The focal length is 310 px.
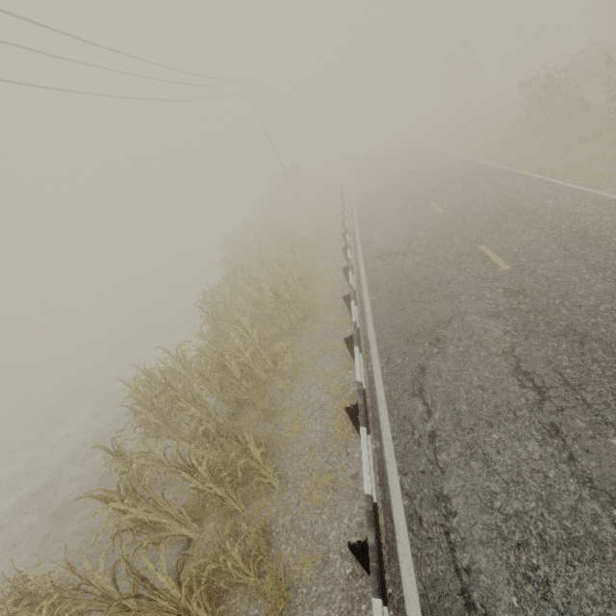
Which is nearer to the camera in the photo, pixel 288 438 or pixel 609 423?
pixel 609 423

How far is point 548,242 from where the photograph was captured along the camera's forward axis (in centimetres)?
793

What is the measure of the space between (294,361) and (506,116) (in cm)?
2534

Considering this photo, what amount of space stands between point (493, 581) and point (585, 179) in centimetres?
1232

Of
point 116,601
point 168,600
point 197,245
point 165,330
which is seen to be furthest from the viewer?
point 197,245

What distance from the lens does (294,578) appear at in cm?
436

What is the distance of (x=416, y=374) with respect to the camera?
245 inches

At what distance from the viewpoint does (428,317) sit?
7516 millimetres

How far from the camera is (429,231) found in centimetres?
1162

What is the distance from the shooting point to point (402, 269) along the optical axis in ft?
33.1

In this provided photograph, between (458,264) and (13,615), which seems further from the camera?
(458,264)

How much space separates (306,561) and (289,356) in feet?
14.5

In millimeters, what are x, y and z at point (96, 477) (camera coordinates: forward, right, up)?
(8719, -5981, -4809)

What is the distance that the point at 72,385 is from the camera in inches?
652

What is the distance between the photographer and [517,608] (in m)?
3.12

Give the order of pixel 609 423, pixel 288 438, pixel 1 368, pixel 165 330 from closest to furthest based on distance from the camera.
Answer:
pixel 609 423
pixel 288 438
pixel 165 330
pixel 1 368

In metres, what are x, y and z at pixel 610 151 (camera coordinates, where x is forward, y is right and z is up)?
(11.39, 11.19, 5.78)

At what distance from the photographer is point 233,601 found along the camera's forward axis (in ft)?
14.6

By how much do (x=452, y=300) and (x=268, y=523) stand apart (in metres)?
6.19

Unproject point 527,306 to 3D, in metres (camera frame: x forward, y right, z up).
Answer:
(6.36, 4.54, 0.03)
